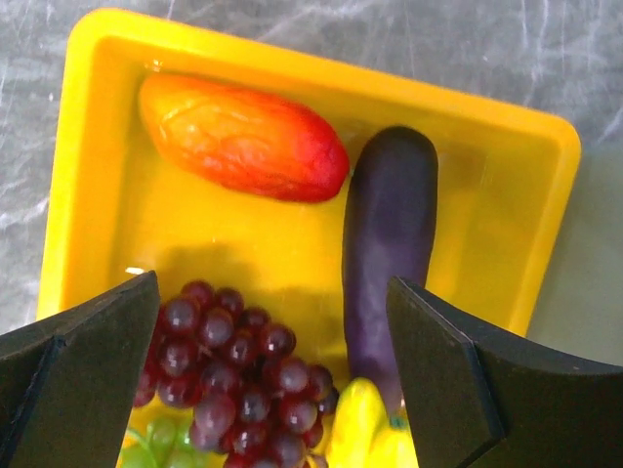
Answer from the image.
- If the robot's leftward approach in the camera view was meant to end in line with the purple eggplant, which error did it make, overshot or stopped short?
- overshot
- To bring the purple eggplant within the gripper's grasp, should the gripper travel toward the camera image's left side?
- no
